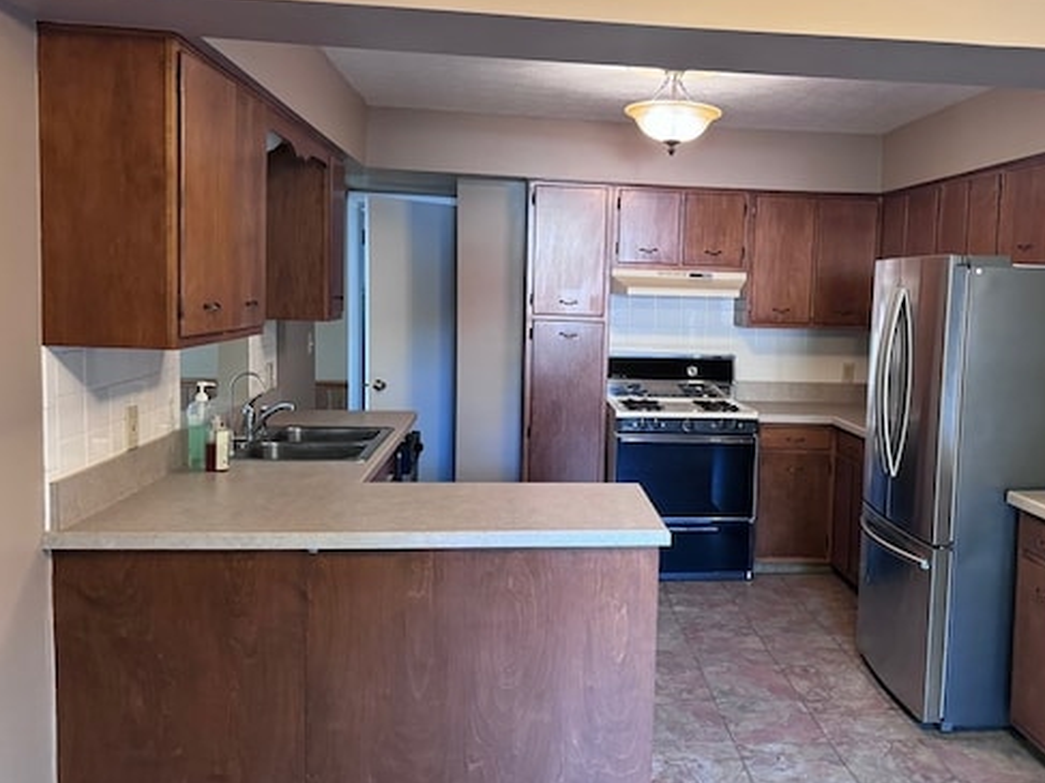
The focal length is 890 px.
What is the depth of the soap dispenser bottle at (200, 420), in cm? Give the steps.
Endpoints: (199, 380), (198, 471)
Actual size ≈ 30.3 cm
Size in the image = sqrt((199 - 198)^2 + (471 - 380)^2) = 91 px
Distance = focal length * actual size / size in the image = 890 * 30.3 / 91 = 296.3 cm
